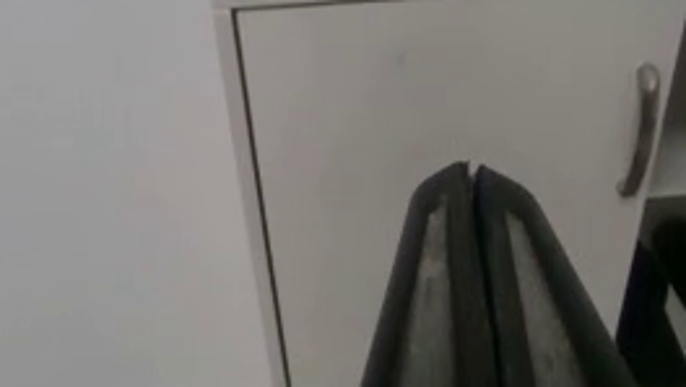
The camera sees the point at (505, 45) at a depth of 0.435 meters.
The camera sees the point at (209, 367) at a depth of 0.982 meters.
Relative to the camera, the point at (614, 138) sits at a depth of 0.482 meters.
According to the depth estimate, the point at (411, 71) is 0.437 meters from the camera.
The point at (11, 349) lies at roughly 0.938 meters from the camera.
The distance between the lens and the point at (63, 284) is 0.885 meters.
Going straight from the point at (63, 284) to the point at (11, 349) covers 0.117 meters.
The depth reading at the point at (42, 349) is 0.941 meters.
